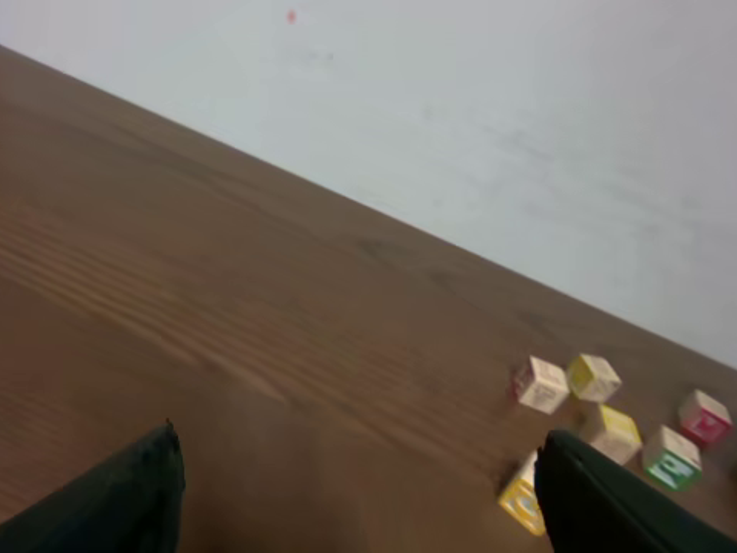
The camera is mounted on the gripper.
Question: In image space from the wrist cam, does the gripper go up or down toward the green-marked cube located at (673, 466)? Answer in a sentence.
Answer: It's down.

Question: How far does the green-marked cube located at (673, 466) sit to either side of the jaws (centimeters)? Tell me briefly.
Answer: 24.3 cm right, more or less.

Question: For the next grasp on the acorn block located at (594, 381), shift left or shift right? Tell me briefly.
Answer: Right, I think.

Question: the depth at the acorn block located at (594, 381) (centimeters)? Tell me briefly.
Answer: Close to 43.4 cm.

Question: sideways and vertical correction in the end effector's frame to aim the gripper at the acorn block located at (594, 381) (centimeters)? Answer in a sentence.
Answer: You'd move 20.4 cm right and 20.0 cm down.

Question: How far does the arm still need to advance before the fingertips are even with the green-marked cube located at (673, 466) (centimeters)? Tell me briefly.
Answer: Estimated 21.0 cm.

